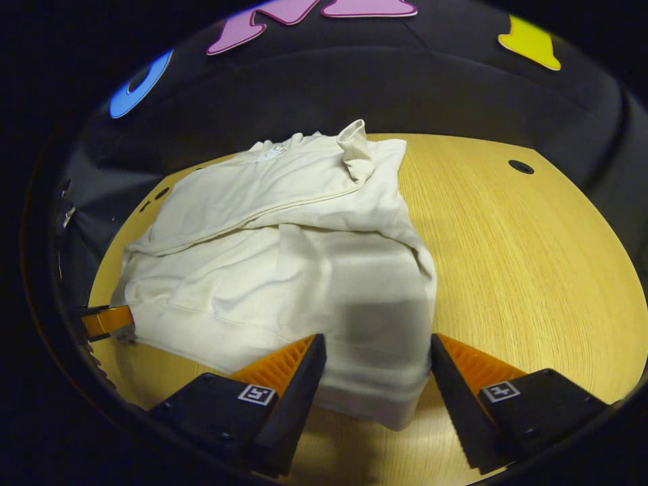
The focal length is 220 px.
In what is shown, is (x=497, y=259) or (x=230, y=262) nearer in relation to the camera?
(x=497, y=259)

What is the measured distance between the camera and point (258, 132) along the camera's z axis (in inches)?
16.62

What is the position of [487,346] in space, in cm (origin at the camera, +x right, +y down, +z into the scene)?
(12.2, 9.4, 11.4)

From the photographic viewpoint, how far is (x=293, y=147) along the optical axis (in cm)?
39.5

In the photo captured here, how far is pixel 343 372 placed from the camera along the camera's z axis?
12.2 cm

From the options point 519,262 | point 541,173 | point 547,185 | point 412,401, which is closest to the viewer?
point 412,401

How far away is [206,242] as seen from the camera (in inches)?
9.96

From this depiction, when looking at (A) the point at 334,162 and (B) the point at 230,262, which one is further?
(A) the point at 334,162

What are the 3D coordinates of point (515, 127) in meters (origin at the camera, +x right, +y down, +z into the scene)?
(0.402, -0.308, 0.270)

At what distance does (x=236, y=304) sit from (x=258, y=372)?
91 mm

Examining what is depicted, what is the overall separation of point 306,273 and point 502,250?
7.82 inches

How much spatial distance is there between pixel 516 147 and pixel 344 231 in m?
0.494

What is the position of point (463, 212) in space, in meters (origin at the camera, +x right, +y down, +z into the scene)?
(0.160, -0.042, 0.212)

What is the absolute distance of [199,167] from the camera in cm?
50.3

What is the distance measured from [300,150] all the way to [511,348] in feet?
1.480

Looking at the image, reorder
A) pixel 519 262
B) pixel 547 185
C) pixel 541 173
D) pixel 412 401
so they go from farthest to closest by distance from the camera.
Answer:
pixel 541 173 > pixel 547 185 > pixel 519 262 > pixel 412 401

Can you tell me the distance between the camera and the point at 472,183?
0.245m

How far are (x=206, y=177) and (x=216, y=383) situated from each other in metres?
0.416

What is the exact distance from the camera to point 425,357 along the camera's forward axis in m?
0.114

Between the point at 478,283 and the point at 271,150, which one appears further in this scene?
the point at 271,150

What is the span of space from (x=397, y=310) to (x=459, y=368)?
2.79 inches

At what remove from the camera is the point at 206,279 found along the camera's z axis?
201mm

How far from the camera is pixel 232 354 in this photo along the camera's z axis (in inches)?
5.67
